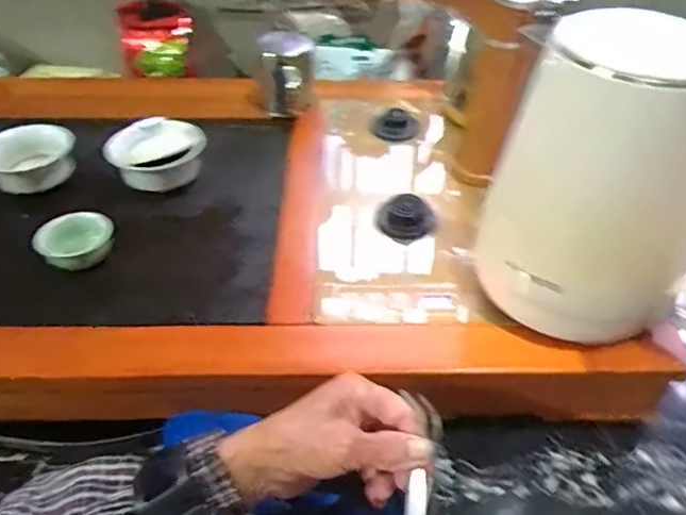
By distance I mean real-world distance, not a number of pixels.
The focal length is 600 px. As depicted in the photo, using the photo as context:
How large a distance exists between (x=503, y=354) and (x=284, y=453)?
190 millimetres

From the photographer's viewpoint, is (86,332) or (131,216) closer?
(86,332)

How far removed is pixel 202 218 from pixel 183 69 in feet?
1.363

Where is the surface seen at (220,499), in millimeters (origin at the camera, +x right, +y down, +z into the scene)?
(-70, 140, 349)

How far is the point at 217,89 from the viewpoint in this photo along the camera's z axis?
31.13 inches

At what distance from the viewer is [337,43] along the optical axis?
828 millimetres

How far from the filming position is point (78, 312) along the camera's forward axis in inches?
21.88

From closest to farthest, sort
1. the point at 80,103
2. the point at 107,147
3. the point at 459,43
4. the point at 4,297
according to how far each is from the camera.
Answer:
the point at 4,297
the point at 107,147
the point at 459,43
the point at 80,103

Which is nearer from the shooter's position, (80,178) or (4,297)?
(4,297)

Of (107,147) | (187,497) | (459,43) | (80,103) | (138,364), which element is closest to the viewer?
(187,497)

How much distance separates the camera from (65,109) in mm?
791

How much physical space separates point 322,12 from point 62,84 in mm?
364

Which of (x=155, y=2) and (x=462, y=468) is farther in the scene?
(x=155, y=2)

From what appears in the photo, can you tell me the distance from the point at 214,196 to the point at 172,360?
23.1 cm

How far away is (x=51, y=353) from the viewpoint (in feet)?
1.480

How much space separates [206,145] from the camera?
2.085 feet

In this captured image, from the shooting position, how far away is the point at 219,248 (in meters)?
0.579

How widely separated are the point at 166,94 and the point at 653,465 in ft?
2.295

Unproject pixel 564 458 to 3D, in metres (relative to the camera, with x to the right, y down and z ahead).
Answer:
(0.173, 0.157, 0.464)

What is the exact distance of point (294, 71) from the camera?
0.707m

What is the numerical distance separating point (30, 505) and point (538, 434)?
357 millimetres

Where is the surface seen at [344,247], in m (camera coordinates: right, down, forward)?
(0.003, -0.022, 1.292)

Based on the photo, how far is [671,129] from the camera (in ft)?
1.164
